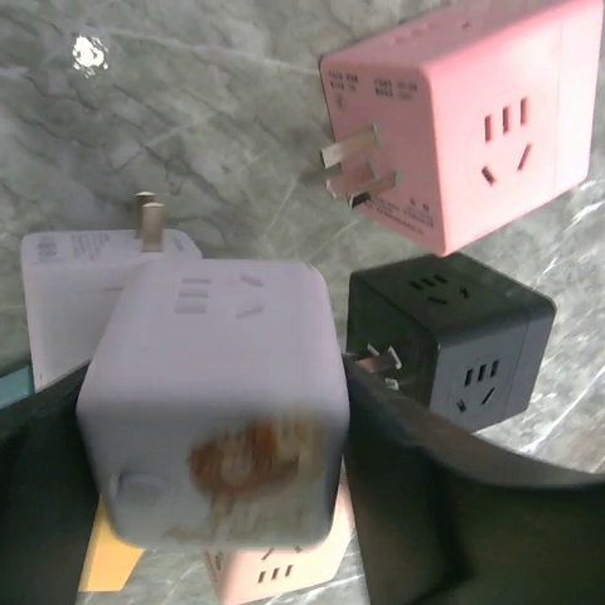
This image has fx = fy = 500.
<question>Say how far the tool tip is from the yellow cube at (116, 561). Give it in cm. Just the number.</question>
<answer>11.8</answer>
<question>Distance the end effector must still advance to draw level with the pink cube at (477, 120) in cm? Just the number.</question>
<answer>4.4</answer>
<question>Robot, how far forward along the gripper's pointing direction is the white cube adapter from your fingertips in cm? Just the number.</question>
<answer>1.4</answer>
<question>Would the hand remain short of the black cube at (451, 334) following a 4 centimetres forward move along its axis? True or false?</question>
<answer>False</answer>
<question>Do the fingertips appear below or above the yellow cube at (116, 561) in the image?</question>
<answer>Above</answer>
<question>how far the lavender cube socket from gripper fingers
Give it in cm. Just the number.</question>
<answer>5.3</answer>
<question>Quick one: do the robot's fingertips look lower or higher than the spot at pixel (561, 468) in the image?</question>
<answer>Higher</answer>
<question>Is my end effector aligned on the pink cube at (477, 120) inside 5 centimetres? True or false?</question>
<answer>False</answer>
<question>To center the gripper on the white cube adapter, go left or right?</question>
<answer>left</answer>
